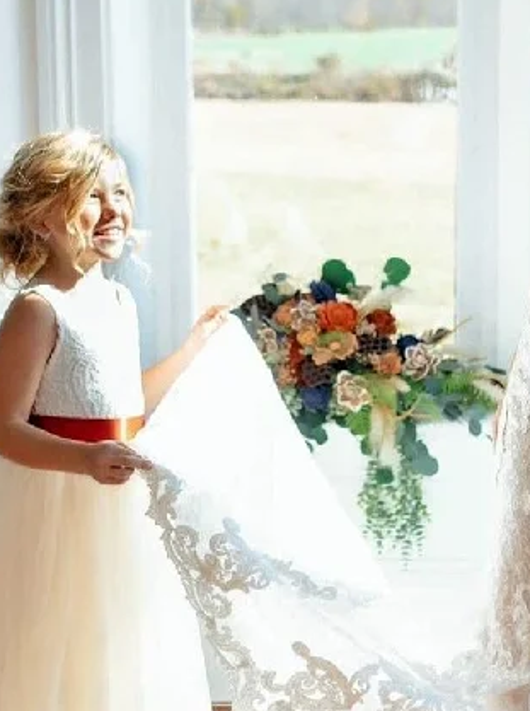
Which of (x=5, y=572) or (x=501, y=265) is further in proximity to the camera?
(x=501, y=265)

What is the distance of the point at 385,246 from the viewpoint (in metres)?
3.67

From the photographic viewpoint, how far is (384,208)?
3.65 metres

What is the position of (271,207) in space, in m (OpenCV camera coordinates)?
(0.02, -0.33, 3.71)

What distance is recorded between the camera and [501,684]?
2.53 metres

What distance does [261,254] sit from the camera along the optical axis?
3.74 m

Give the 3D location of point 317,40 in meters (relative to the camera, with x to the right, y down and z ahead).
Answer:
(0.12, -0.69, 3.58)

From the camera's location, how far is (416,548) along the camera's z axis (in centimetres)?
353

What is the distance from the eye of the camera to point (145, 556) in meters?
2.74

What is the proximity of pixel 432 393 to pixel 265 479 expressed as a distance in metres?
0.78

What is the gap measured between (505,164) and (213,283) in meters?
0.73

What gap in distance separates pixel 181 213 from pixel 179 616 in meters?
1.21

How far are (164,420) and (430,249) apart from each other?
1208 millimetres

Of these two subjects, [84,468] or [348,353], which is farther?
[348,353]

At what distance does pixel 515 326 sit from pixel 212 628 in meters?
1.36

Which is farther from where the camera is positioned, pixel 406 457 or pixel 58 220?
pixel 406 457

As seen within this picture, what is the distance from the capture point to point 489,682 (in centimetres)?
253

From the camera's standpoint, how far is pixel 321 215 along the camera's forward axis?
3684 millimetres

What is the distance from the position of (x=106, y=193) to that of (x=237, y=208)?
0.95 metres

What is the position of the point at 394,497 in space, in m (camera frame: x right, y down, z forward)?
(0.27, 0.30, 3.48)

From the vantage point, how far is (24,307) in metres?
2.71
